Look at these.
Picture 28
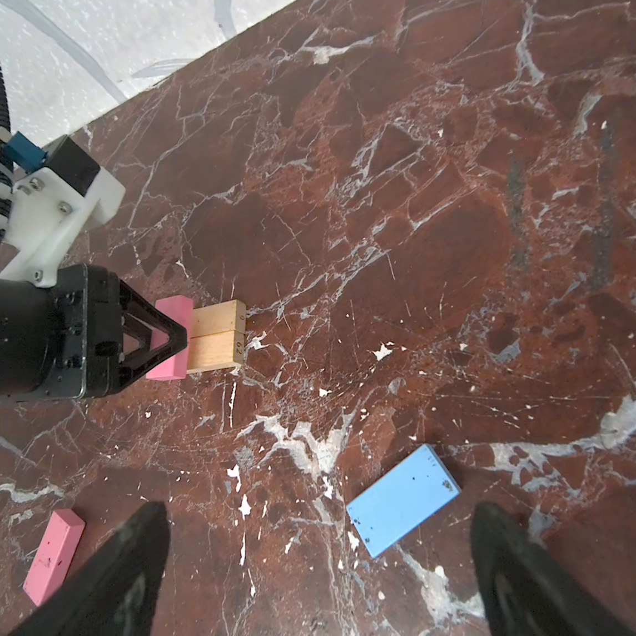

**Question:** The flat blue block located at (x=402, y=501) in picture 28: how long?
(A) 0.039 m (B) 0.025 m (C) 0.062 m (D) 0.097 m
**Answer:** C

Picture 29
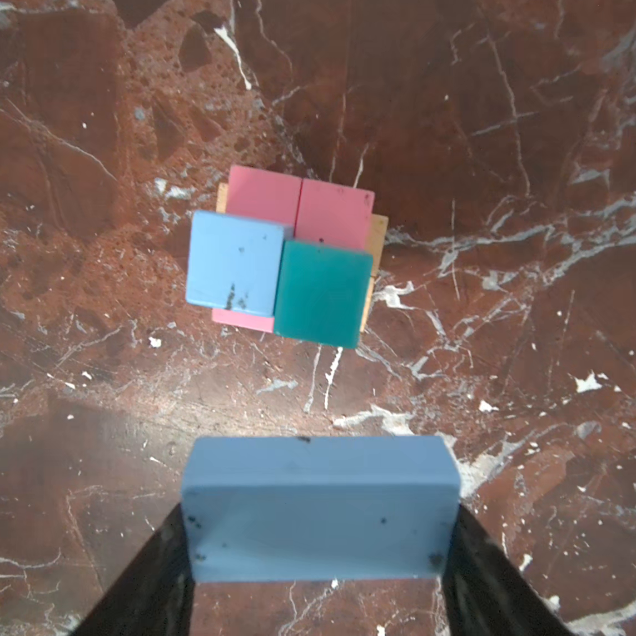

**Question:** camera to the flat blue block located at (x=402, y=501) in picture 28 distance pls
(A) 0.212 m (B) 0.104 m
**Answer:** A

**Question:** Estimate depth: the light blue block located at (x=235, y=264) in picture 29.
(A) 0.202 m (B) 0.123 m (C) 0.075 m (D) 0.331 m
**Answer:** B

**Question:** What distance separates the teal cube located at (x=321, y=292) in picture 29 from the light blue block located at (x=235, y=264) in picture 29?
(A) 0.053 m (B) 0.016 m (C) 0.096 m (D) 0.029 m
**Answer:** D

